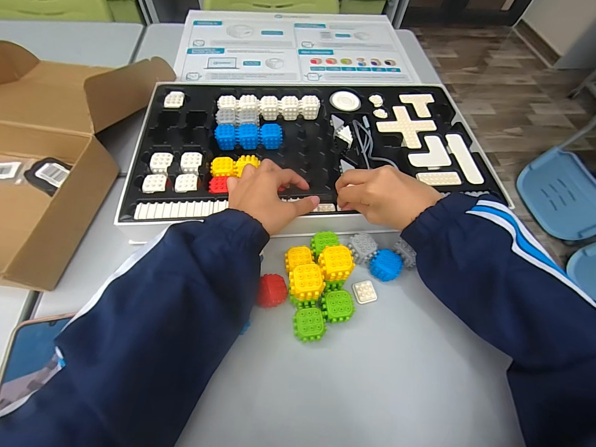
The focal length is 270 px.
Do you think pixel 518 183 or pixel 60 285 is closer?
pixel 60 285

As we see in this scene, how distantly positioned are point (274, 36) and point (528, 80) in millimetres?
2085

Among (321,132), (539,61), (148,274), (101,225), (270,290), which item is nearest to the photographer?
(148,274)

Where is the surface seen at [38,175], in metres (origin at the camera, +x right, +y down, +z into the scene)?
(-0.368, -0.068, 0.377)

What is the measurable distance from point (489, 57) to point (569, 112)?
2.238 feet

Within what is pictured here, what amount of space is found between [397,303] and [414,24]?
2.543 meters

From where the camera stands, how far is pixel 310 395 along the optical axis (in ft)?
0.993

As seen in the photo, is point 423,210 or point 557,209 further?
point 557,209

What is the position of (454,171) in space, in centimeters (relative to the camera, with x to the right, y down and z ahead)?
(24.4, -8.2, 41.7)

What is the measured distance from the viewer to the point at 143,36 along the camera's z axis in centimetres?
64.4

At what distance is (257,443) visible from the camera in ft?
0.908

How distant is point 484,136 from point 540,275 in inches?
66.35

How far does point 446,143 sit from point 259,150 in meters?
0.315

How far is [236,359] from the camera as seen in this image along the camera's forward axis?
31.0cm

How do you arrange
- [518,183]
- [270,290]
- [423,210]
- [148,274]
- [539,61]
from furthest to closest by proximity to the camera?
[539,61], [518,183], [270,290], [423,210], [148,274]

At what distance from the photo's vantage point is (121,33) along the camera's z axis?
0.650m

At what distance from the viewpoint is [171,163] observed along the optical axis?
398mm

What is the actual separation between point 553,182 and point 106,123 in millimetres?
1583

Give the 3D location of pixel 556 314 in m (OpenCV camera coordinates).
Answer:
(0.217, 0.076, 0.224)

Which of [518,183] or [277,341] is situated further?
[518,183]

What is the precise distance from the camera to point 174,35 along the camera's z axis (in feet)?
2.275

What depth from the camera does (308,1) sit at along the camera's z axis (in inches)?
31.36

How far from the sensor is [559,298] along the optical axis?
0.229 m
